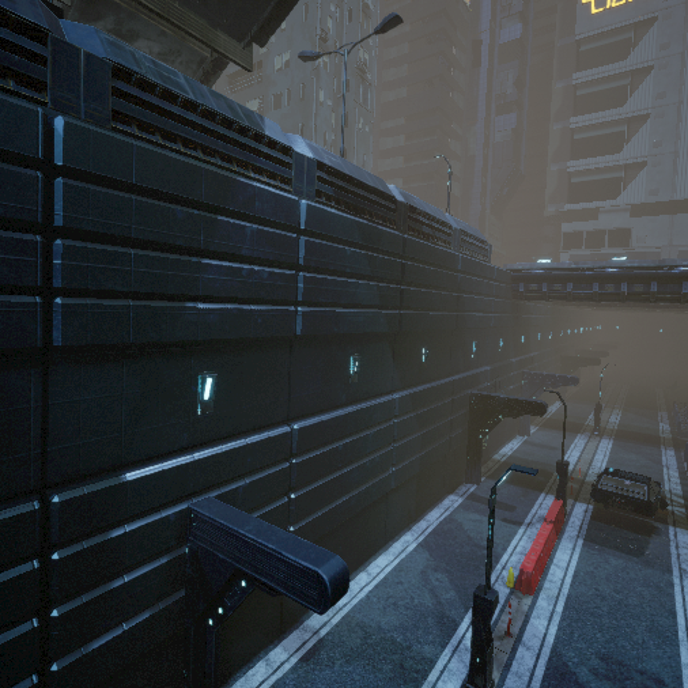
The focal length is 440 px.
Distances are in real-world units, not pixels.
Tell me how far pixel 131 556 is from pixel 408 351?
483 inches

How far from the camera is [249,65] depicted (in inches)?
538

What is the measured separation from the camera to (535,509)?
2162cm

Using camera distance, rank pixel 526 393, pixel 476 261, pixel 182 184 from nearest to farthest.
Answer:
pixel 182 184 → pixel 476 261 → pixel 526 393

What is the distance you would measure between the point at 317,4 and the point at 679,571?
4014 cm

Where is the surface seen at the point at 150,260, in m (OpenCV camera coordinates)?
(-3.57, -1.54, 7.68)

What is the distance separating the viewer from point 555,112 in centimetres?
6599

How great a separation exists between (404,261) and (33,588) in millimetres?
13890

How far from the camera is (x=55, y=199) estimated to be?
6.32 m

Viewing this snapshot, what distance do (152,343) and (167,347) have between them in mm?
496

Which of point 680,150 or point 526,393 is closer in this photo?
point 526,393

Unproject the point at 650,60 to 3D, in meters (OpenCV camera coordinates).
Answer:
(38.78, -36.19, 57.28)

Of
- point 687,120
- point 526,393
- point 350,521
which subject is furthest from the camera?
point 687,120

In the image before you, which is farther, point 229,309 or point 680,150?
point 680,150

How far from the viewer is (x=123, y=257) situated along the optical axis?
7.25 m

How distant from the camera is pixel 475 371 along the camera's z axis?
24587 millimetres

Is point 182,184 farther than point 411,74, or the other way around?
point 411,74

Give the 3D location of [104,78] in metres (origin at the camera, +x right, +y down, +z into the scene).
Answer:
(-4.18, -4.63, 7.09)

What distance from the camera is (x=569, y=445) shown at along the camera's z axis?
32622 mm

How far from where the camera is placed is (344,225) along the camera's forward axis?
12.8 metres

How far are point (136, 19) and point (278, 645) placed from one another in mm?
18185

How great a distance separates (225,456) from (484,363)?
792 inches

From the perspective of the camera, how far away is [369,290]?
14.3m
